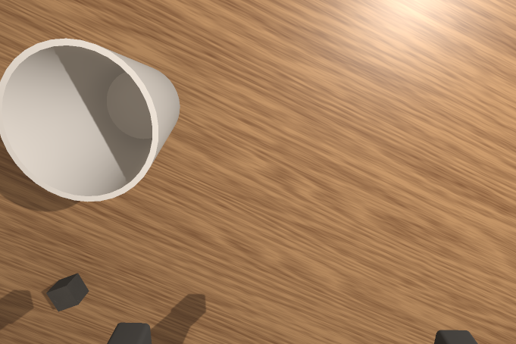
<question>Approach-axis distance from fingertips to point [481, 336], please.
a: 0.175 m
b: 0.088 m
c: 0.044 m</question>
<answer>a</answer>
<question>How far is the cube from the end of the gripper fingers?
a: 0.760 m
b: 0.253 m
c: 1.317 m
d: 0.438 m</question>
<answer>b</answer>
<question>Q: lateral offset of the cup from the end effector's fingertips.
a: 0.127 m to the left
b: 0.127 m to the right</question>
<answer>a</answer>
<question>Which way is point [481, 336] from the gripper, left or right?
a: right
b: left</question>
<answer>a</answer>
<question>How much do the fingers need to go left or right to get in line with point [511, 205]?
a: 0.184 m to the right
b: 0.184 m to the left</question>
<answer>a</answer>
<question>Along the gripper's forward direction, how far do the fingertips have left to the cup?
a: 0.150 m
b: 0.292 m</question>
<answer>a</answer>
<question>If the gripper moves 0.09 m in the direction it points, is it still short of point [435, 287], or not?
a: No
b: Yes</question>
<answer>b</answer>
